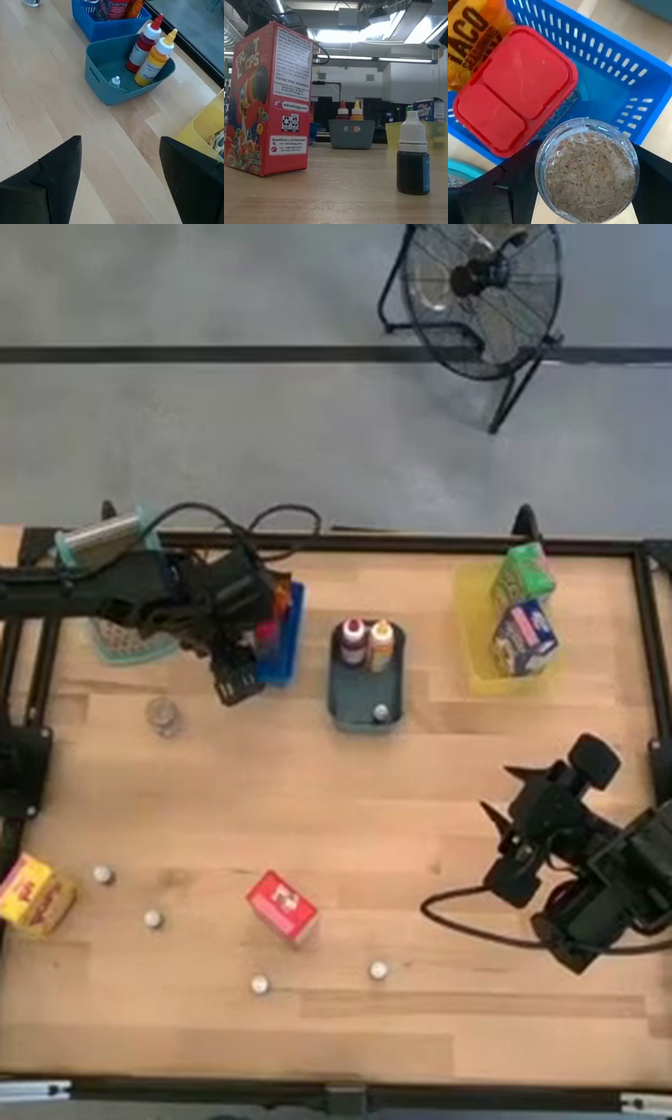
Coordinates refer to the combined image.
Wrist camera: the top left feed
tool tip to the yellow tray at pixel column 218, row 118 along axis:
278 mm
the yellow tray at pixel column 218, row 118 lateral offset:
right: 217 mm
